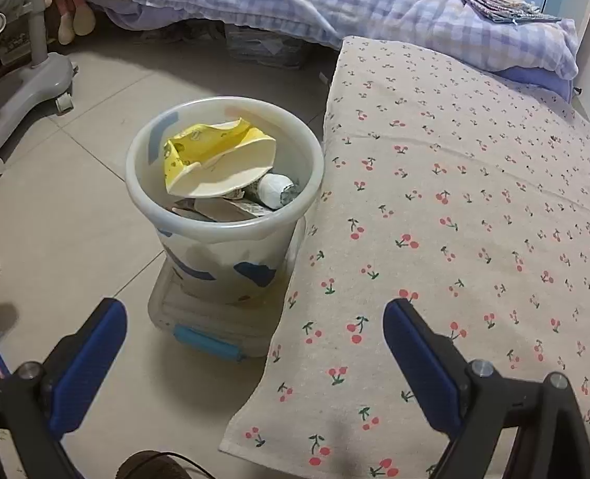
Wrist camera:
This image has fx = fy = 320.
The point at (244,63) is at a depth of 98.7cm.
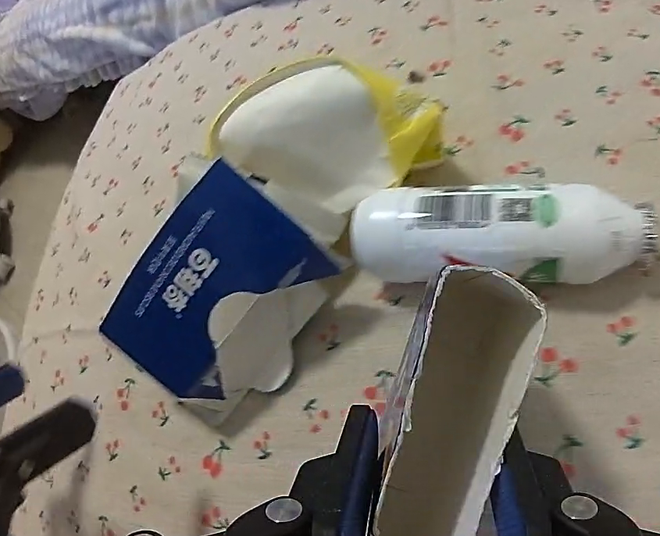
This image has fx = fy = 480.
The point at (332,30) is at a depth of 32.7cm.
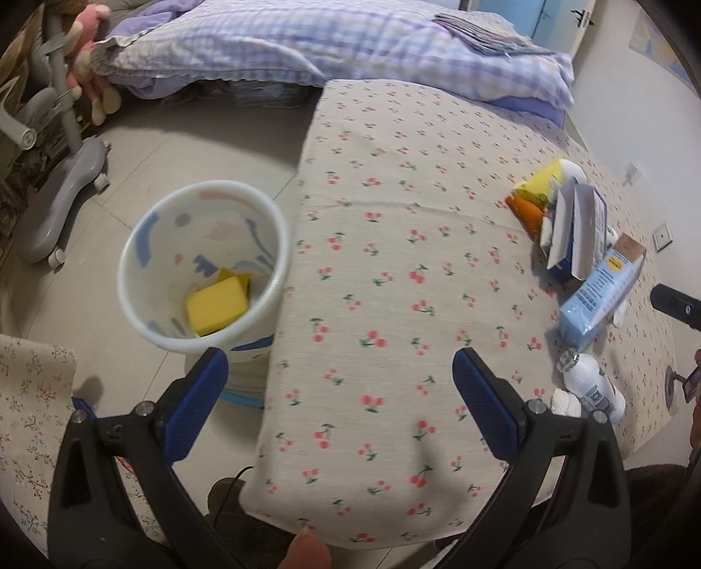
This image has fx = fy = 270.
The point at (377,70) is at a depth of 41.1cm.
